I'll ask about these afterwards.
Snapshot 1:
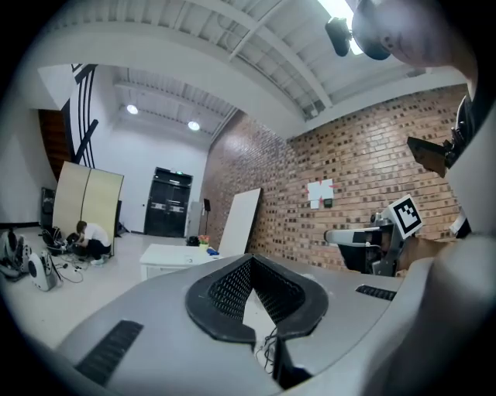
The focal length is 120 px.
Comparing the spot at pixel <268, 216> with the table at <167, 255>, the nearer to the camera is the table at <167, 255>.
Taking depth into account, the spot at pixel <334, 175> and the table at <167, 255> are 1.93 meters apart.
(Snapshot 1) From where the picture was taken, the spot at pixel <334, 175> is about 1.10 meters away.
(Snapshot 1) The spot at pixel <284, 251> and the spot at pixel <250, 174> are 1.60 meters apart.
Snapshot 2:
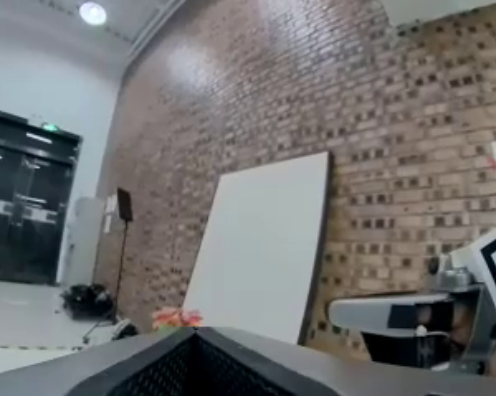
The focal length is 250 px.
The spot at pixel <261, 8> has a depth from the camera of 2.22 meters.
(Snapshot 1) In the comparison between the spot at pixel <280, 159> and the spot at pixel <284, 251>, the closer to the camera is the spot at pixel <284, 251>.
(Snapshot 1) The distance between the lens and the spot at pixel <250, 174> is 2.42 meters.
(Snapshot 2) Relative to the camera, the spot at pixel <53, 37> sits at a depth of 3.99 meters.
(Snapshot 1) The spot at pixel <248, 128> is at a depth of 2.93 meters.
